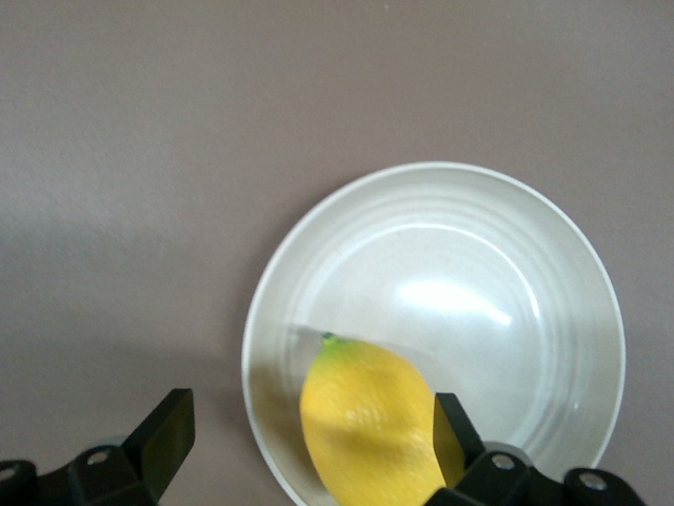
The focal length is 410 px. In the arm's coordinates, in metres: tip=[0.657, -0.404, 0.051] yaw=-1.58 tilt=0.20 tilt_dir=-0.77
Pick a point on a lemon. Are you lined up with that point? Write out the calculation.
Lemon: pixel (369, 427)
Where the gripper would land: (313, 407)
Error right in the picture ≈ 0.021 m
Error up in the picture ≈ -0.005 m
Picture right, in the arm's axes = (cos(yaw), sin(yaw)) = (cos(-1.58), sin(-1.58)) = (-0.009, -1.000)
Picture up, in the arm's axes = (-sin(yaw), cos(yaw)) = (1.000, -0.009)
Move = error right * picture right + error up * picture up = 0.021 * (-0.009, -1.000) + (-0.005) * (1.000, -0.009) = (-0.005, -0.021) m
Target = tip + move = (0.657, -0.404) + (-0.005, -0.021) = (0.652, -0.425) m
Length of the move = sqrt((-0.005)^2 + (-0.021)^2) = 0.022 m
Lined up (within 0.02 m)? 0.022 >= 0.02, so no
